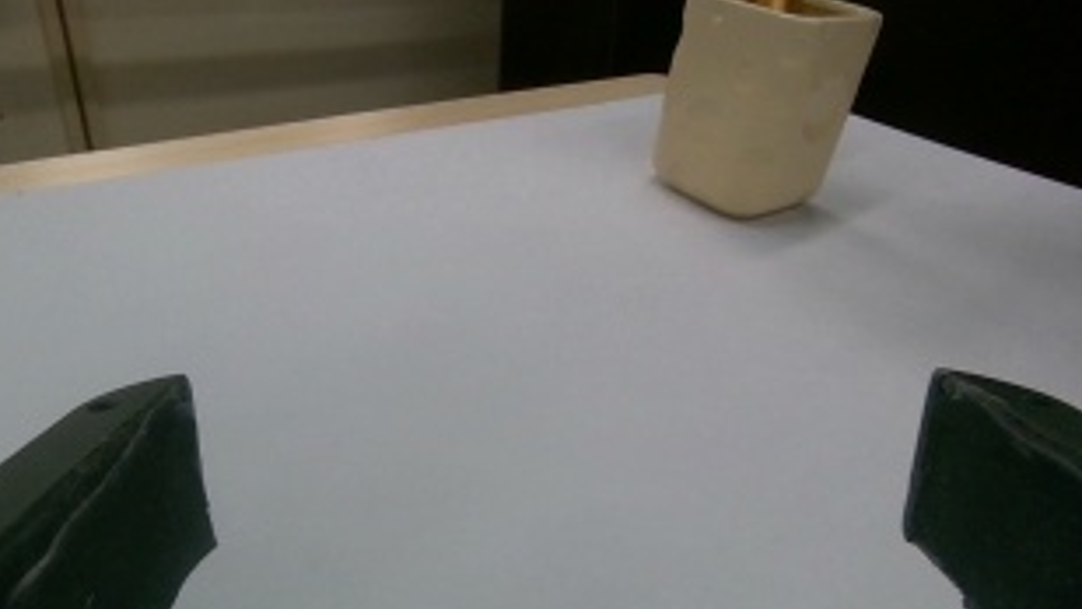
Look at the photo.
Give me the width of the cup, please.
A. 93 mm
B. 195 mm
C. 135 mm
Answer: A. 93 mm
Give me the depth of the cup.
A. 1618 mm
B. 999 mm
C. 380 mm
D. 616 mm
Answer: C. 380 mm
